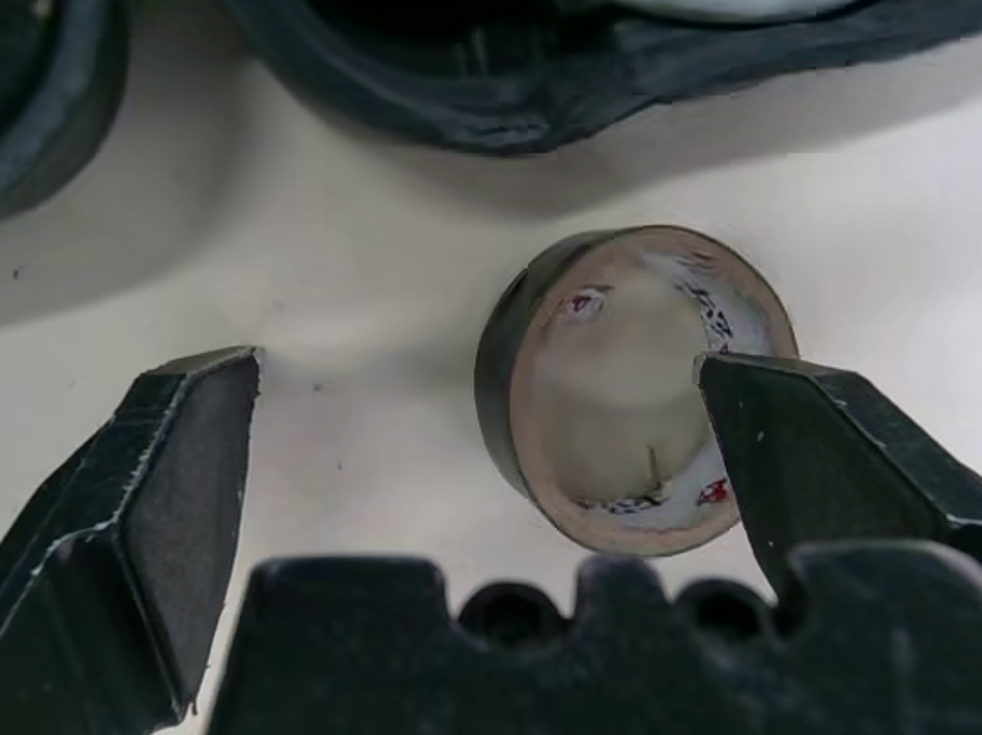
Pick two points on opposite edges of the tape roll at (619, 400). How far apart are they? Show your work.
Real size ≈ 5.1 cm
Endpoints: (571, 537), (681, 228)
Size in pixels = √((681 − 571)² + (537 − 228)²) = 328 px
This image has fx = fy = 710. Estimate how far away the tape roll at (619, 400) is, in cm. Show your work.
Distance = focal length × real size / size in pixels = 710 × 5.1 / 328 = 11.0 cm
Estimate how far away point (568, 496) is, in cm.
11.7
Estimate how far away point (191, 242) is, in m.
0.101
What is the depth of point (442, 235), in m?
0.111
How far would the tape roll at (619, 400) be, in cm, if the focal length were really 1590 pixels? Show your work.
Distance = focal length × real size / size in pixels = 1590 × 5.1 / 328 = 24.7 cm
